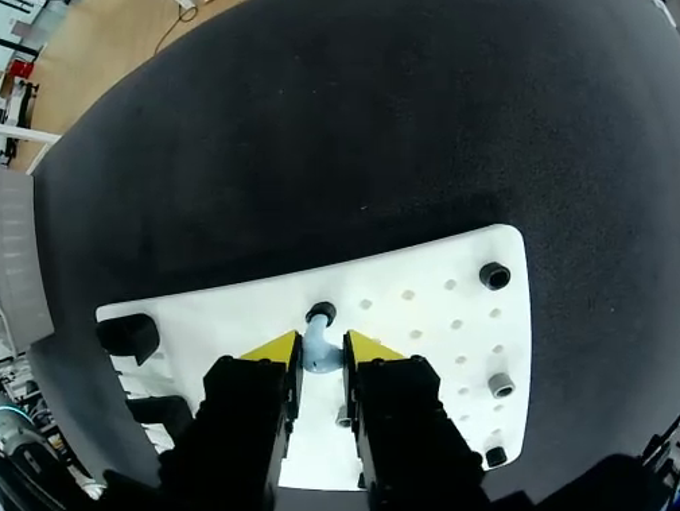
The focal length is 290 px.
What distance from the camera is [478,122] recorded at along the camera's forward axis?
11.3 centimetres

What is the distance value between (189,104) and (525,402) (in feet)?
0.874

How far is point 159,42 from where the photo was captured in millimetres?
947

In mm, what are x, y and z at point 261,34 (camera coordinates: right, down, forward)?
(-46, -130, 126)

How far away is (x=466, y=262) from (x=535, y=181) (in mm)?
55

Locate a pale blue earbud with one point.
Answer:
[318, 345]

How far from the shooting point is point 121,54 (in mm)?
1004

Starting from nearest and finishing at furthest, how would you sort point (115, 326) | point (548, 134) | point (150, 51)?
point (548, 134) → point (115, 326) → point (150, 51)

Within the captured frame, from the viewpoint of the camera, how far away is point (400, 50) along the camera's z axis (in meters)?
0.115

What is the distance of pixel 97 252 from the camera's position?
0.564ft

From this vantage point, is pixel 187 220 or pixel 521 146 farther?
pixel 187 220

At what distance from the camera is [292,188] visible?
0.439 ft

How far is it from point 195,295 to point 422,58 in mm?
176

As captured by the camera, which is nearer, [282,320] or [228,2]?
[282,320]

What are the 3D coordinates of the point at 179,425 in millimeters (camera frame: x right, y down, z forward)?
(-103, 115, 141)

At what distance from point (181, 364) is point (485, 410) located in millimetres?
184

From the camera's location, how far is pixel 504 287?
0.115 meters

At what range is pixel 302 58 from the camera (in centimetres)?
12.4
